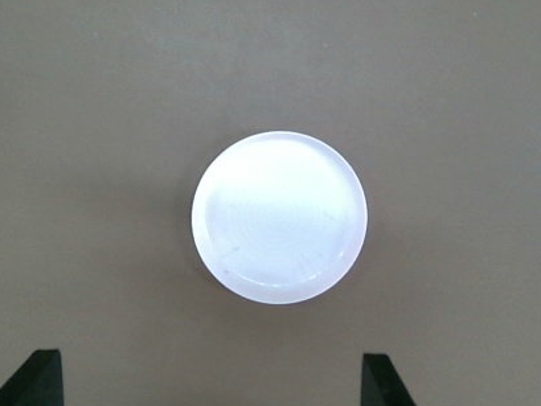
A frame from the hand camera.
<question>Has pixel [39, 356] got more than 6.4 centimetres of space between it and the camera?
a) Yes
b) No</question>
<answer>a</answer>
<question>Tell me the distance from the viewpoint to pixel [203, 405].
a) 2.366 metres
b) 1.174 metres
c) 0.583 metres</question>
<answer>c</answer>
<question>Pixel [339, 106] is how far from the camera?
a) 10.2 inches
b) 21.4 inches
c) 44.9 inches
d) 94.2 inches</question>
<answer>b</answer>
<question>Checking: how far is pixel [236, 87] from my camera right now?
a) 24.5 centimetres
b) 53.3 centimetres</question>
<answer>b</answer>
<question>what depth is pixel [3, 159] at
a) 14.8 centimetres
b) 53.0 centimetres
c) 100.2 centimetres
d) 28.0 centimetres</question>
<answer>b</answer>
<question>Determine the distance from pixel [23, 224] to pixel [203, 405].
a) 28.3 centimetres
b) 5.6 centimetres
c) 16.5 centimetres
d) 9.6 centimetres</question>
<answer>a</answer>
